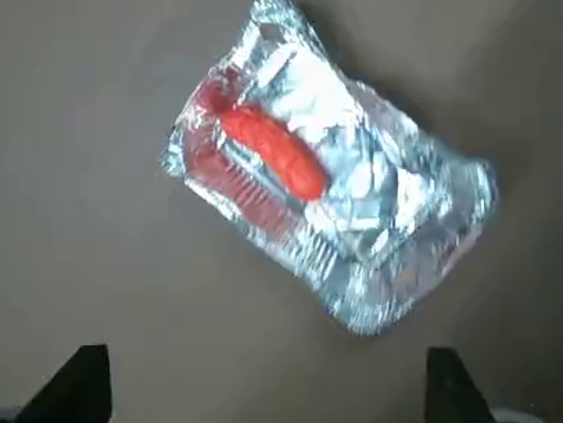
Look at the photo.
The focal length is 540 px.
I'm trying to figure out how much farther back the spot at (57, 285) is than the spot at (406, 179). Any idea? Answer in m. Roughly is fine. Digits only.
0.10
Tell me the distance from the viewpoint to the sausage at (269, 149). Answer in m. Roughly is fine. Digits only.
0.42
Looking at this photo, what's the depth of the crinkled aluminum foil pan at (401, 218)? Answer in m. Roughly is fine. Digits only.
0.42
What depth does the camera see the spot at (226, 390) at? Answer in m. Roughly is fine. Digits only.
0.51
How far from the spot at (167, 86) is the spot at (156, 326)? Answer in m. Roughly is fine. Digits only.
0.22
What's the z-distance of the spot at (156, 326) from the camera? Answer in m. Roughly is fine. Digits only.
0.50
